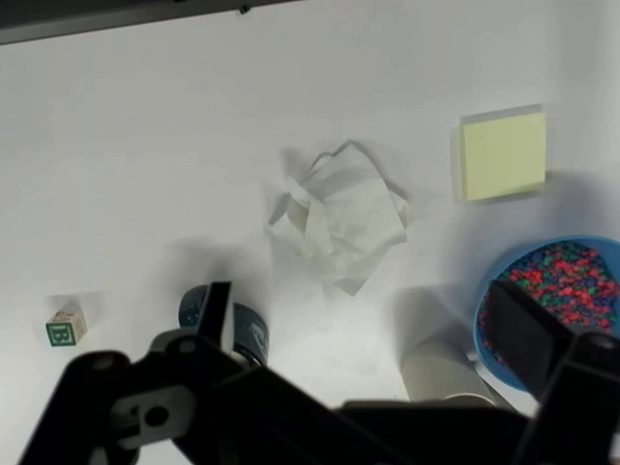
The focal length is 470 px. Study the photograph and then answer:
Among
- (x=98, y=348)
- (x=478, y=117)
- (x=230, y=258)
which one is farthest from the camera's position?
(x=98, y=348)

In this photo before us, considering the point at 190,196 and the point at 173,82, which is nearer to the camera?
the point at 173,82

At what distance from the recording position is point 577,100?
491mm

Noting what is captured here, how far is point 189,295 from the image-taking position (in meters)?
0.500

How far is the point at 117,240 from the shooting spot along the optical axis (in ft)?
1.710

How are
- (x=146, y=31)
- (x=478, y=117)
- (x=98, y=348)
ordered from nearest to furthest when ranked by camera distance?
(x=146, y=31) → (x=478, y=117) → (x=98, y=348)

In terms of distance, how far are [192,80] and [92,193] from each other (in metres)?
0.167

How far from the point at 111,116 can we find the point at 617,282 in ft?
1.824

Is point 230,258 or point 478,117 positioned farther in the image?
point 230,258

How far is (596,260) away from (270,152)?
0.356 meters

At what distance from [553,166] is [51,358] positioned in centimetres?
62.0

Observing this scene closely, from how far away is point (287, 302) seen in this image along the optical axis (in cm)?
55.2

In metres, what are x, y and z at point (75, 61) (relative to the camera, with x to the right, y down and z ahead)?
(-0.236, -0.172, 0.459)

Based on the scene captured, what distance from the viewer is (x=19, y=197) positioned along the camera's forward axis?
50.2 cm

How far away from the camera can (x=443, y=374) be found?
502mm

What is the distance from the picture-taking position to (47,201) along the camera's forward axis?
1.655 ft

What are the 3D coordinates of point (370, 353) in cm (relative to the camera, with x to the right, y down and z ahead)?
(7.2, 14.6, 57.9)

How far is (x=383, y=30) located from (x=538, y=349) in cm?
39.7

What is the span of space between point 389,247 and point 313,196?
10.2 cm

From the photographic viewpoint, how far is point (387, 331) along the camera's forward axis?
56.9 cm

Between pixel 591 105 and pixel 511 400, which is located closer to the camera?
pixel 591 105

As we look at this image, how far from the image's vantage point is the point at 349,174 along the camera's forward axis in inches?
19.60

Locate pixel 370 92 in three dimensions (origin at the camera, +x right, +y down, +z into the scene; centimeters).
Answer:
(5.9, -14.0, 47.8)
